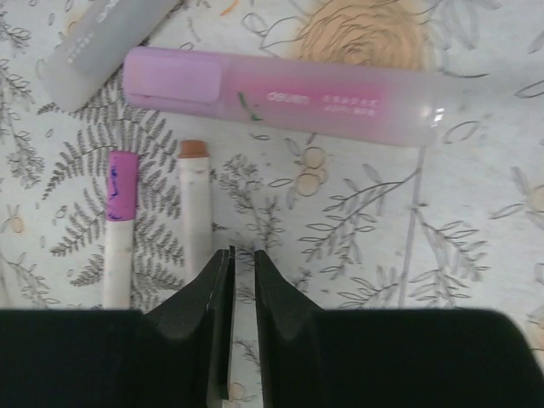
How far from the camera would you say the surface at 269,53 is? 13.8 centimetres
How far is the surface at 331,58 from me, looking through this camera? 13.2 centimetres
Say the depth of the surface at 472,125. 12.4 centimetres
need distance the surface at 269,53 to the surface at 472,125 7.5 centimetres
